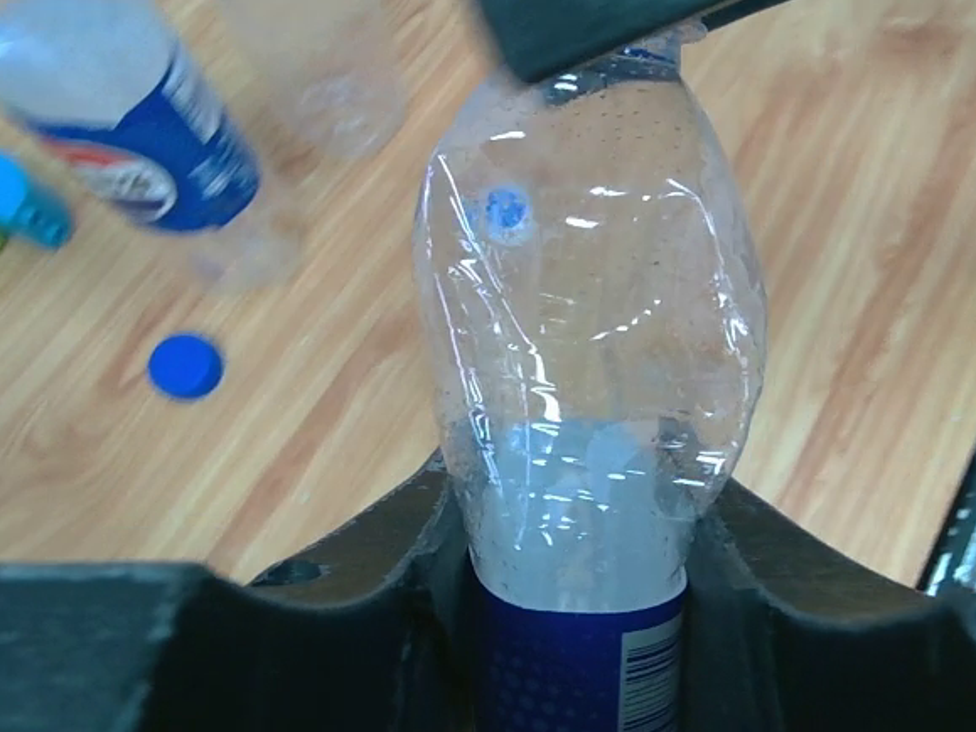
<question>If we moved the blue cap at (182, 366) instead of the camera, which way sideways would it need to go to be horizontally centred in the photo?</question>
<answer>Right.</answer>
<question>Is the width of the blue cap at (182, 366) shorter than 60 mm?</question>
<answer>Yes.</answer>
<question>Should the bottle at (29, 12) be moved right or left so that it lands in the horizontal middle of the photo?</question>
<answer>Right.</answer>
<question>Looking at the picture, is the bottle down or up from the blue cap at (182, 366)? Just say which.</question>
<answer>Up.</answer>
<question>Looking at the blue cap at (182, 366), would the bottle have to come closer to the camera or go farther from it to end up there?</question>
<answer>Farther.</answer>
